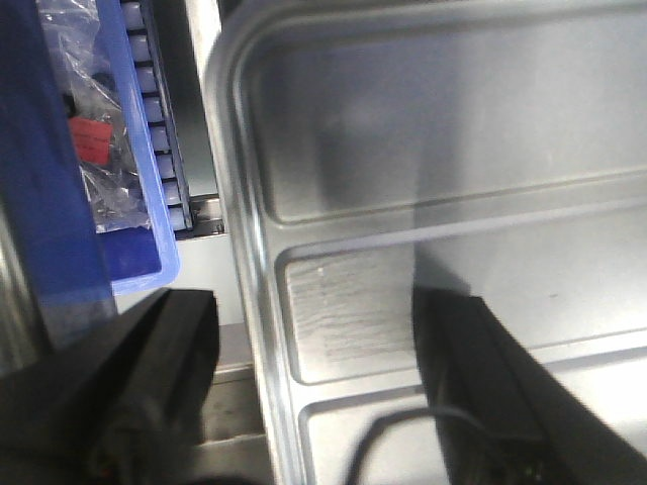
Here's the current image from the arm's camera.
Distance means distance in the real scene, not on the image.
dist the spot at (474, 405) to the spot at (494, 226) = 53 millimeters
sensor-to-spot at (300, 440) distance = 135 millimeters
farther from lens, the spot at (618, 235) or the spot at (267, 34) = the spot at (618, 235)
